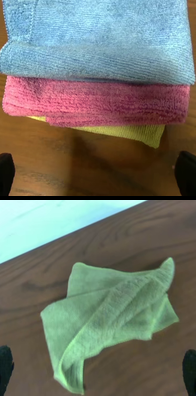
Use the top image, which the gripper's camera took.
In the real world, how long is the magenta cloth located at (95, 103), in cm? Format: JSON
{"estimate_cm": 15.2}
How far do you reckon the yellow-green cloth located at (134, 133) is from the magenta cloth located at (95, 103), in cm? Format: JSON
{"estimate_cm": 5.2}
